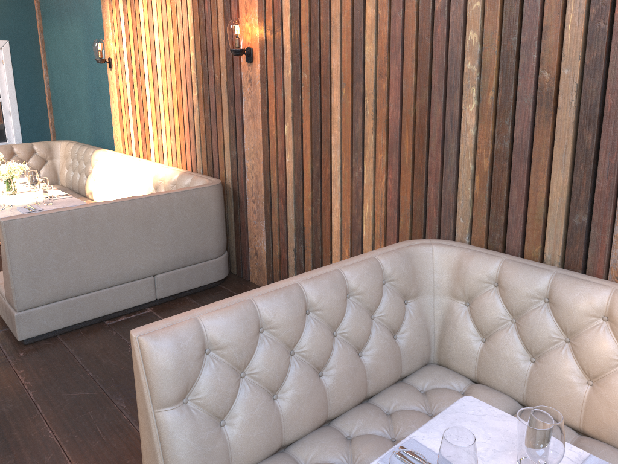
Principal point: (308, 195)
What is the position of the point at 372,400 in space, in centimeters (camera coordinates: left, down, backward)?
(-28, 92, -241)

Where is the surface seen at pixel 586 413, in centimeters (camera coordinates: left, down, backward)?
(-111, 87, -213)

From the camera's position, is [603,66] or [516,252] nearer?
[603,66]

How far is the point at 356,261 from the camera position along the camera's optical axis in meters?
2.49

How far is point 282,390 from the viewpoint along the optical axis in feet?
6.88

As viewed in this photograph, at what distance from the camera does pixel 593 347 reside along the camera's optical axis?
212 cm

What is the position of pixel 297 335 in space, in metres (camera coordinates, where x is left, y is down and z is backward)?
(0.05, 0.56, -2.15)

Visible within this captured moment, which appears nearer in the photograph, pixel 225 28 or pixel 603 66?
pixel 603 66

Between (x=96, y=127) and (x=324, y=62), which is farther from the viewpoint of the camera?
(x=96, y=127)

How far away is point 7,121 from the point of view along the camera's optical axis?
7874 mm

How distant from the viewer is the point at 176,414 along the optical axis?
1806 millimetres

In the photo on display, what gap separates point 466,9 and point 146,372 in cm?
217

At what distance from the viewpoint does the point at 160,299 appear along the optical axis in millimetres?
4084

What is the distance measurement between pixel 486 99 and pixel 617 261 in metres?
0.93

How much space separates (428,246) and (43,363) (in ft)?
7.98

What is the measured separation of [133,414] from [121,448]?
26cm

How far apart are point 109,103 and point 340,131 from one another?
13.2 ft

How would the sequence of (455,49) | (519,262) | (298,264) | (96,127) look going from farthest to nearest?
(96,127)
(298,264)
(455,49)
(519,262)

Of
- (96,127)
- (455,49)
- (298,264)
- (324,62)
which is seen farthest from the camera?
(96,127)

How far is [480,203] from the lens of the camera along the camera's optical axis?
8.87 ft

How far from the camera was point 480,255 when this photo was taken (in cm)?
256

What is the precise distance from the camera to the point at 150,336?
1.81 meters

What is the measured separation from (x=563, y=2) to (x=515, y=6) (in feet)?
0.70
